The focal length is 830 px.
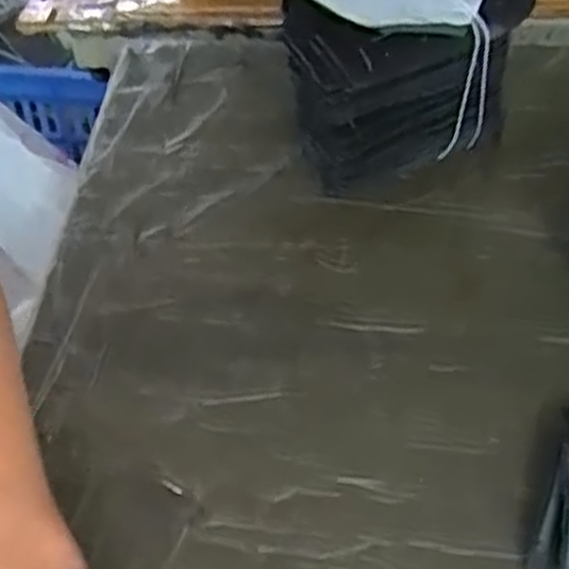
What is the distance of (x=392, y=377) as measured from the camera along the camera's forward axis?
1.280 feet

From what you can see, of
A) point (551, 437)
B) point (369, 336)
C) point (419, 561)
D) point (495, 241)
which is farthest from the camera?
point (495, 241)

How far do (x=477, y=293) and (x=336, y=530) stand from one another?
14.9cm

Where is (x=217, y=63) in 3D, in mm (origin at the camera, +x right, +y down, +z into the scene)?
(-46, -143, 555)

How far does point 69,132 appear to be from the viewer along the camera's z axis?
3.228ft

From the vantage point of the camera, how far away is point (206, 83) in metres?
0.544

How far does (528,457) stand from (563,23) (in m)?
0.360

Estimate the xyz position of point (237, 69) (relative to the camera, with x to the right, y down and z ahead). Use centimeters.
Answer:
(-3.2, -13.6, 54.7)

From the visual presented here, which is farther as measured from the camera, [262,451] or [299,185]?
[299,185]

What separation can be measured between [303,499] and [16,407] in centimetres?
12.5

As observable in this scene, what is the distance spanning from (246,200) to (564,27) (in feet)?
0.918

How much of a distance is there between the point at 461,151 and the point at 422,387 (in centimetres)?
16.0

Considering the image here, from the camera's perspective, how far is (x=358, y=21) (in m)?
0.393

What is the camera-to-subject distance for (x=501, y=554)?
331 mm

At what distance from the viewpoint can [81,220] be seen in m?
0.457

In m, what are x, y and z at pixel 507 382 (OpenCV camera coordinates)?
(0.101, 0.046, 0.391)

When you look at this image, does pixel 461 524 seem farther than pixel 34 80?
No

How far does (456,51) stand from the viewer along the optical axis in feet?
1.388

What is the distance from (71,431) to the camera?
36.2 cm

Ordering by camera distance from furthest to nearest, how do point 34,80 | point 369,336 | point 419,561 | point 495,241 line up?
point 34,80
point 495,241
point 369,336
point 419,561

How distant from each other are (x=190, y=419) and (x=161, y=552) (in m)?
0.065

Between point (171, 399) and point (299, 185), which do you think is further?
point (299, 185)

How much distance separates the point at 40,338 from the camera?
15.51 inches
